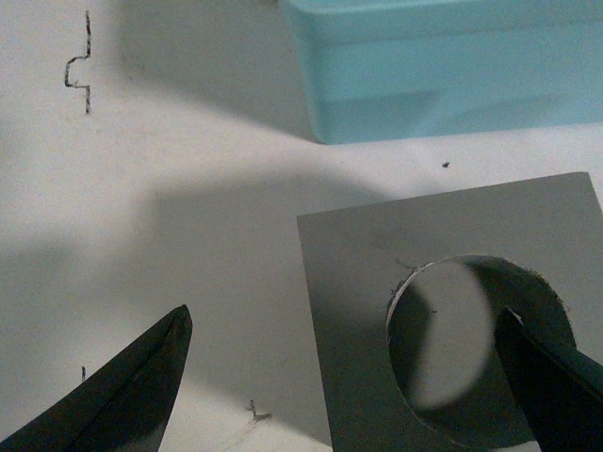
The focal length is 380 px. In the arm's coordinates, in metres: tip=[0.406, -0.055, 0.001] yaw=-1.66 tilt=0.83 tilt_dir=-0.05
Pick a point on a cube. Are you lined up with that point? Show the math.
Cube: pixel (367, 245)
Spot straight below the gripper: (333, 312)
Offset right in the image ≈ 0.010 m
Offset up in the image ≈ 0.019 m
Image right, in the arm's axes = (cos(yaw), sin(yaw)) = (cos(-1.66), sin(-1.66)) = (-0.089, -0.996)
Image up, in the arm's axes = (-sin(yaw), cos(yaw)) = (0.996, -0.089)
Move = offset right * image right + offset up * image up = 0.010 * (-0.089, -0.996) + 0.019 * (0.996, -0.089) = (0.018, -0.012) m
New position = tip + move = (0.406, -0.055) + (0.018, -0.012) = (0.424, -0.067) m
Distance to move = sqrt(0.018^2 + (-0.012)^2) = 0.022 m
Lined up (within 0.02 m)? 0.022 >= 0.02, so no
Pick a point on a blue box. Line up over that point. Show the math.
Blue box: pixel (443, 56)
Spot straight below the gripper: (333, 312)
Offset right in the image ≈ 0.039 m
Offset up in the image ≈ 0.086 m
Image right, in the arm's axes = (cos(yaw), sin(yaw)) = (cos(-1.66), sin(-1.66)) = (-0.089, -0.996)
Image up, in the arm's axes = (-sin(yaw), cos(yaw)) = (0.996, -0.089)
Move = offset right * image right + offset up * image up = 0.039 * (-0.089, -0.996) + 0.086 * (0.996, -0.089) = (0.082, -0.046) m
New position = tip + move = (0.406, -0.055) + (0.082, -0.046) = (0.488, -0.101) m
Distance to move = sqrt(0.082^2 + (-0.046)^2) = 0.094 m
Lined up to begin with (within 0.02 m)? 0.094 >= 0.02, so no
